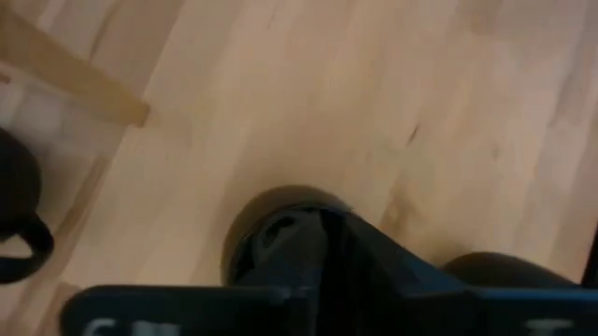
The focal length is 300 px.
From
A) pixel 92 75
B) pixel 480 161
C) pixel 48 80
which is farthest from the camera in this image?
pixel 480 161

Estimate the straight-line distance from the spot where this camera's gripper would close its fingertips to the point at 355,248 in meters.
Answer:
0.026

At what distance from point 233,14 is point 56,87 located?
169 mm

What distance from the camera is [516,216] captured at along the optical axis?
31.1cm

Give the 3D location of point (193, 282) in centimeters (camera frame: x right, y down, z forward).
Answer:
(-9.0, 9.3, 25.2)

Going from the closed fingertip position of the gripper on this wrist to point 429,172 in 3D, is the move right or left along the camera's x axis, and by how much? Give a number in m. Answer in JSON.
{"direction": "right", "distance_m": 0.115}

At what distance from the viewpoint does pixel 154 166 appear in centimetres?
25.0

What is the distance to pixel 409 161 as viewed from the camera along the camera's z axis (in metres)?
0.292

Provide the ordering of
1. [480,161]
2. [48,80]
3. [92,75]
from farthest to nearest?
[480,161], [92,75], [48,80]

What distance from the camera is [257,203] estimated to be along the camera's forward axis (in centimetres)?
26.4

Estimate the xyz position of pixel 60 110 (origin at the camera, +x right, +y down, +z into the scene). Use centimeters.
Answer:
(-19.2, -4.9, 23.8)

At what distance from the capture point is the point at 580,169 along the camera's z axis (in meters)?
0.328

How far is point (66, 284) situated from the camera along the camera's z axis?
23.5 centimetres

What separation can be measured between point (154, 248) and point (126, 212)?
0.123 ft

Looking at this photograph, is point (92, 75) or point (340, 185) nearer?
point (92, 75)

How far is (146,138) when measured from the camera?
0.250 meters

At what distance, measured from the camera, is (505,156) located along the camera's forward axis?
1.021ft

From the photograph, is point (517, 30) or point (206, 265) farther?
point (517, 30)

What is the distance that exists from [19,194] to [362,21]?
12.12 inches

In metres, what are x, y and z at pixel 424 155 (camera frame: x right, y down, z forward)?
(0.120, -0.016, 0.295)

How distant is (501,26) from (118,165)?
1.300 ft

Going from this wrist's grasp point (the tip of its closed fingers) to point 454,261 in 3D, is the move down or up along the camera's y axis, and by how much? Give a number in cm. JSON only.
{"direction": "down", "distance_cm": 6.8}

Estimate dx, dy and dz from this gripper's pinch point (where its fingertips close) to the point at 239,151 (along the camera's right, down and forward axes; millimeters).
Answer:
(-64, -36, 154)

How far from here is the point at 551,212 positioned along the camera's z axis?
320mm

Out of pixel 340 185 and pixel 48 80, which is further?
pixel 340 185

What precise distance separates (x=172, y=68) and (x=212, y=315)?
0.263 metres

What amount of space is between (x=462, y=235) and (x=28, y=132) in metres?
0.391
